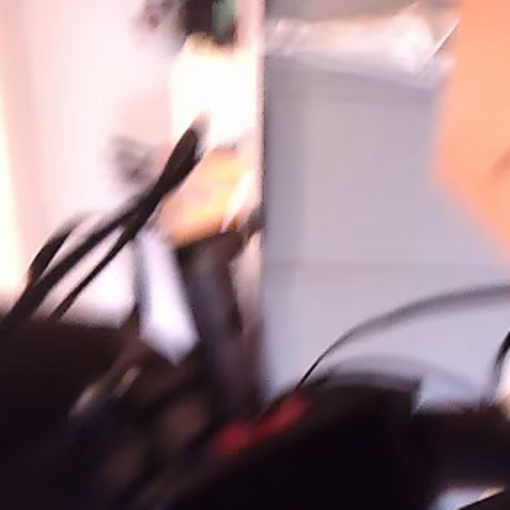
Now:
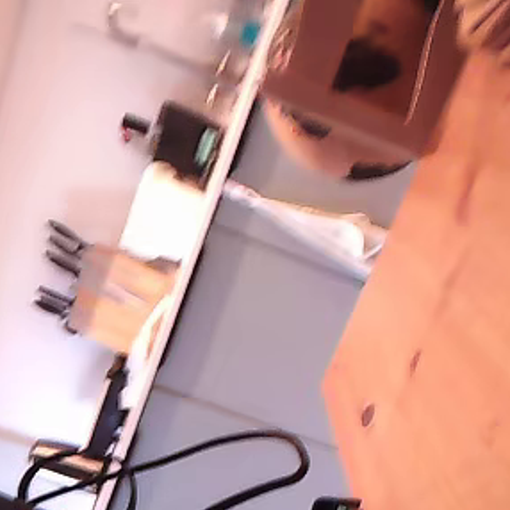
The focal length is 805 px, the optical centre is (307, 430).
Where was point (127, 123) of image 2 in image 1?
[150, 7]
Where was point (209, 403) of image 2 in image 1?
[321, 264]
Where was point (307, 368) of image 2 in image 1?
[409, 196]
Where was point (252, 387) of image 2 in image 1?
[359, 237]
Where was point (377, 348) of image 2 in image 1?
[495, 85]
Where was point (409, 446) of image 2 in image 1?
out of view
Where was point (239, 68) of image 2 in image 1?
out of view
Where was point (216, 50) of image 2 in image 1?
out of view
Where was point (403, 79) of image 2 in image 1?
out of view
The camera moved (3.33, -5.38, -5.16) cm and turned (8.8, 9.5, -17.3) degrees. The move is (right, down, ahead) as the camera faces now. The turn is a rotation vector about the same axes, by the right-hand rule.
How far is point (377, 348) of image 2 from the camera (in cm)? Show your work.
Same point in image 1: (495, 85)
Lens distortion: small
With the camera's turn undone = (495, 85) rotated by (-8.8, -9.5, 17.3) degrees = (423, 276)
Shift in y = 276 − 348 = -72 px
Pixels from centre = 276 − 430 = -154 px
Depth = (focal length × move down − pixels from centre × move ahead) ÷ shift = (805 × (-5.38) − (-154) × (-5.16)) ÷ (-72) = (-4330.9 − 794.64) ÷ (-72) = -5125.54 ÷ (-72) = 71.2 cm
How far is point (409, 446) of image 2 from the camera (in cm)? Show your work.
Same point in image 1: out of view, so can't triangulate
Estimated depth ≈ 56.7 cm
